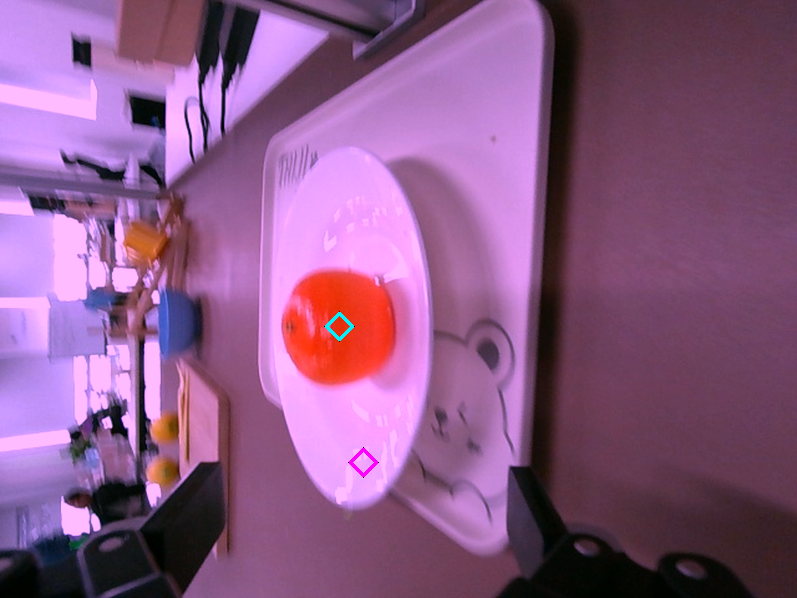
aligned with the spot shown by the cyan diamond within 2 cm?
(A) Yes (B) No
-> B
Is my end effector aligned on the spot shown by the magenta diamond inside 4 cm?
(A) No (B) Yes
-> A
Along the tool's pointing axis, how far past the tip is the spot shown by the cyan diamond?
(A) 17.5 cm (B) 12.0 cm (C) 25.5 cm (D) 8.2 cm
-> B
